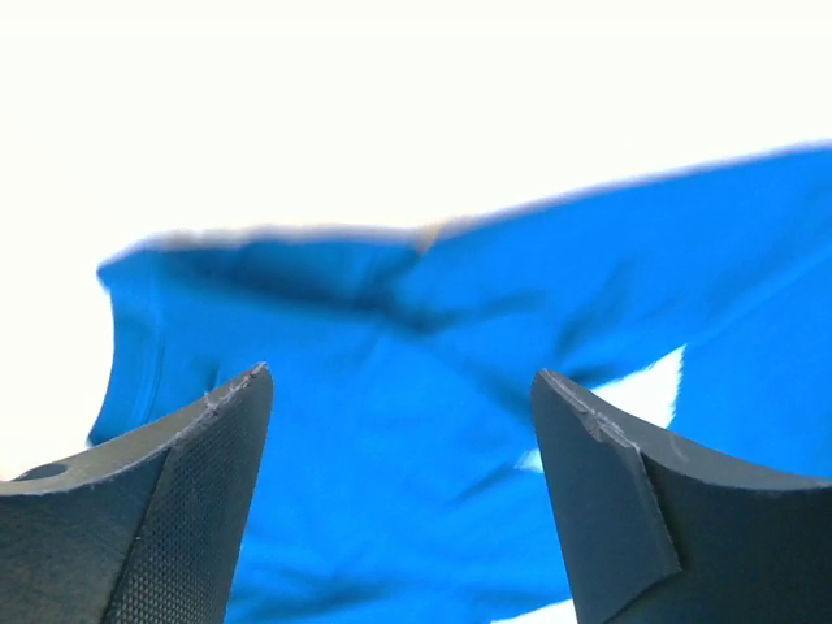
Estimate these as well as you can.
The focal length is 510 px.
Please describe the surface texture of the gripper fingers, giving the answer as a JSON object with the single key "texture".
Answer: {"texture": "finely ribbed"}
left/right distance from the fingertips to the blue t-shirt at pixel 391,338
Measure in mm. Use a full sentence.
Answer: With respect to the gripper tips, the lateral displacement of the blue t-shirt at pixel 391,338 is 11 millimetres left.
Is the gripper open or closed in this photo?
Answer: It is open.
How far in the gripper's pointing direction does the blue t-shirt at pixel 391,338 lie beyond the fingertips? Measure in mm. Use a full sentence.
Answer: Along the tool axis, the blue t-shirt at pixel 391,338 sits beyond the tool tip by 102 millimetres.
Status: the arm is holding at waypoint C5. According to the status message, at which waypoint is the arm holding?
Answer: The arm is holding at waypoint C5.
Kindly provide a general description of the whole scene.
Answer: A piece of blue fabric, which appears to be a garment, lies with creases and folds on a bright white surface. Two dark gripper fingers extend into view from the lower left and lower right. The background is very brightly lit and otherwise plain.
